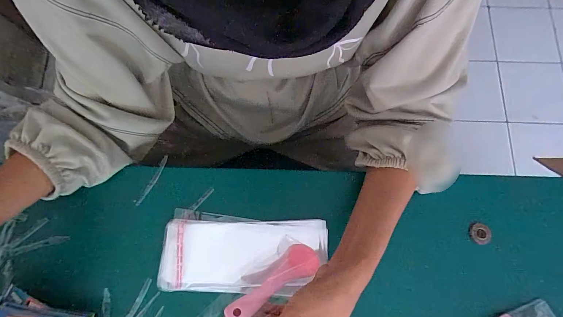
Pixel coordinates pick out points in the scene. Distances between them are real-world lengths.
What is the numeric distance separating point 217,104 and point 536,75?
5.474ft

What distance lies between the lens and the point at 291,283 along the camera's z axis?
0.287 metres

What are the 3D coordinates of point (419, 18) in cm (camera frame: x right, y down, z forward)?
(11.7, -11.9, 23.2)

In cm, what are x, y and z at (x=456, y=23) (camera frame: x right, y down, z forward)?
(15.9, -12.3, 24.8)

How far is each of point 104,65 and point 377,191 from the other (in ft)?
1.009

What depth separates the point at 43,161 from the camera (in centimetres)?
28.3

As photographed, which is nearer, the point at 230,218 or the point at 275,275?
the point at 275,275

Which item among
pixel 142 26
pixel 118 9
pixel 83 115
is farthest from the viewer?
pixel 83 115

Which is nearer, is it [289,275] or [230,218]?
[289,275]

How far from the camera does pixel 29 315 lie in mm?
286

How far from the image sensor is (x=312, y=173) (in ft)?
1.388

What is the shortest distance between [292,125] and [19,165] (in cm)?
34.1

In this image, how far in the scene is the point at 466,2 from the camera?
23.6 centimetres

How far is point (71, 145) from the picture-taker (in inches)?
11.69

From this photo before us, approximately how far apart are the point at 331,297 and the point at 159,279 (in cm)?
19.9

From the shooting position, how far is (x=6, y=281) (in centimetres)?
31.7

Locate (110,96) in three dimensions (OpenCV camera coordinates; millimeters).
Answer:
(-191, -70, 307)

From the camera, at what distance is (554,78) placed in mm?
1248

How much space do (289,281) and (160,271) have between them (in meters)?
0.148

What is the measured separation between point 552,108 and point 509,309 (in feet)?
4.571

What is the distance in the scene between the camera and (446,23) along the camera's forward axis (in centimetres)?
24.6

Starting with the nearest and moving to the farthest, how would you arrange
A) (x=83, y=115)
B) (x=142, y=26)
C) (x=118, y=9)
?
(x=118, y=9) → (x=142, y=26) → (x=83, y=115)
